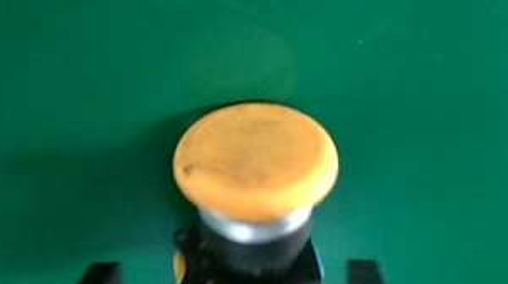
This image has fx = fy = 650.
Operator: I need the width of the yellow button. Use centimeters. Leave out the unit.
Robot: 4.1
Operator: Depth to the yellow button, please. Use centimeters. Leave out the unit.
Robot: 15.9
